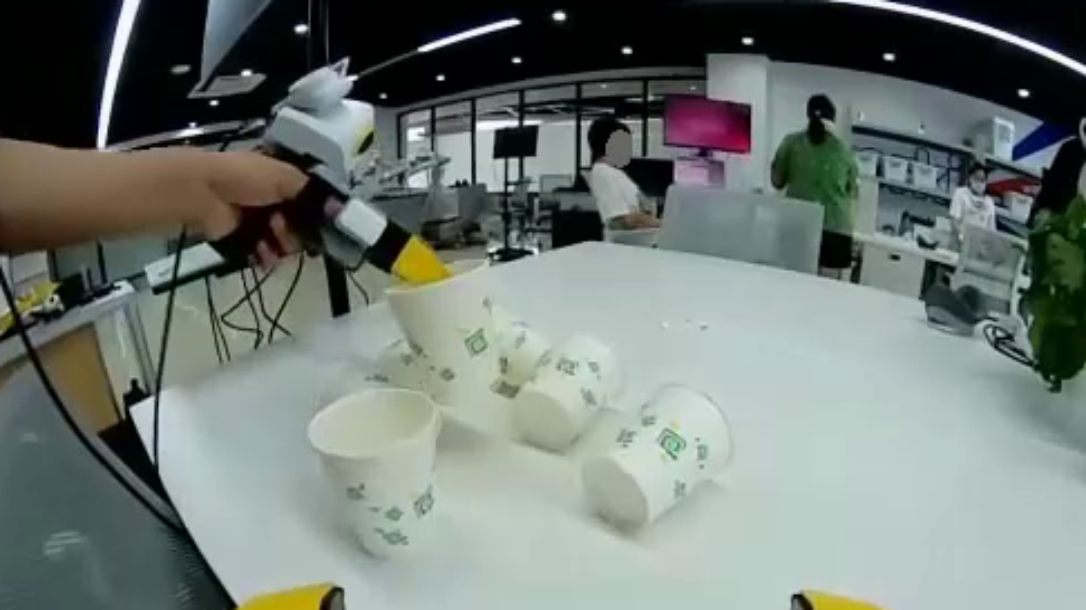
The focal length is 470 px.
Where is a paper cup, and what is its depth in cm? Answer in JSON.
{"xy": [443, 318], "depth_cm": 29.0}
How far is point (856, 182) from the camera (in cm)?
195.6
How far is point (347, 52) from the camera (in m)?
3.916
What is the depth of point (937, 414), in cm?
39.7
